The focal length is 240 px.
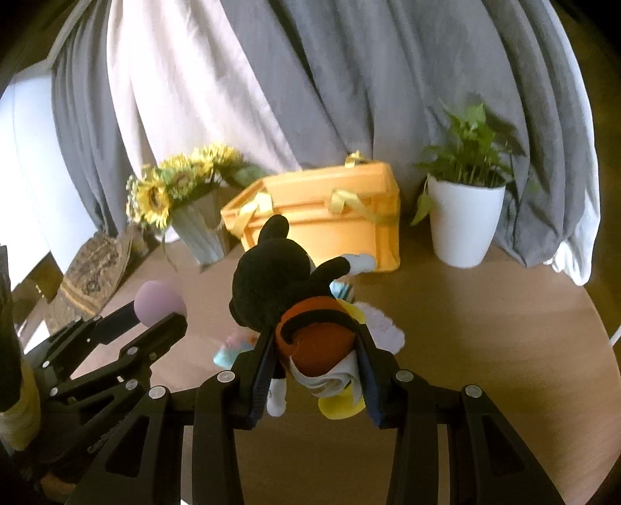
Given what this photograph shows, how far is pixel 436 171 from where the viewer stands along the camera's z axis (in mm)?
296

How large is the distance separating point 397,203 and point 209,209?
0.368m

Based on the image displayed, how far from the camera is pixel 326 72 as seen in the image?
34.2cm

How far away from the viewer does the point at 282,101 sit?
0.403 m

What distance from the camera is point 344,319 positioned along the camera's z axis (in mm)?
99

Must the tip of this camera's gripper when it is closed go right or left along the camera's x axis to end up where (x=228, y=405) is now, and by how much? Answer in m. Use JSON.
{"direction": "left", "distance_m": 0.029}

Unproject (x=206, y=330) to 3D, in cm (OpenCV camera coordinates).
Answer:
(-18.0, 10.4, 35.9)

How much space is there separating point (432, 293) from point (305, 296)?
0.287 metres

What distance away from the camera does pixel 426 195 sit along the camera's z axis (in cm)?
31.9

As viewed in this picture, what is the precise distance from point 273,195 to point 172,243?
0.428 m

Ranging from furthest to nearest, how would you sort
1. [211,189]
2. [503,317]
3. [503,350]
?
[211,189], [503,317], [503,350]

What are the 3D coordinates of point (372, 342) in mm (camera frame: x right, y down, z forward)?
(24, 31, 95)

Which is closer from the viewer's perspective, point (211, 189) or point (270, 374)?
point (270, 374)

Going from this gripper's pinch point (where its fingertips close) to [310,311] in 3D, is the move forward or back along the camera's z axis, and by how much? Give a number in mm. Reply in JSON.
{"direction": "back", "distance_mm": 31}

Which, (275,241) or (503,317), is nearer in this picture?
(275,241)

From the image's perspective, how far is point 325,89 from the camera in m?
0.369

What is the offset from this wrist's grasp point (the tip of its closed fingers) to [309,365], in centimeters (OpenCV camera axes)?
(-0.3, 0.3, -3.7)

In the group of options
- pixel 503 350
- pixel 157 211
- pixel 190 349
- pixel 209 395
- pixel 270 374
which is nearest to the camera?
pixel 209 395

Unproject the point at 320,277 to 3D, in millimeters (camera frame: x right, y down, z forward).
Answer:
(3, 5, 125)

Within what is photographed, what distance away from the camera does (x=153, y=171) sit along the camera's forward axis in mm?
361

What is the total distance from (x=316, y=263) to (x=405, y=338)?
0.660 feet

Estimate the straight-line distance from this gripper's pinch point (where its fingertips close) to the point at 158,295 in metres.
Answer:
0.110

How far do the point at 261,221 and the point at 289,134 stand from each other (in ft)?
0.932

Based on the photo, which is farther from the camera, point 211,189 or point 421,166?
point 211,189

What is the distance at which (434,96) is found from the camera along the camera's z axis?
0.344 meters

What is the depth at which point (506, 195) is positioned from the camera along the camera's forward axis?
0.361m

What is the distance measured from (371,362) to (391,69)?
430mm
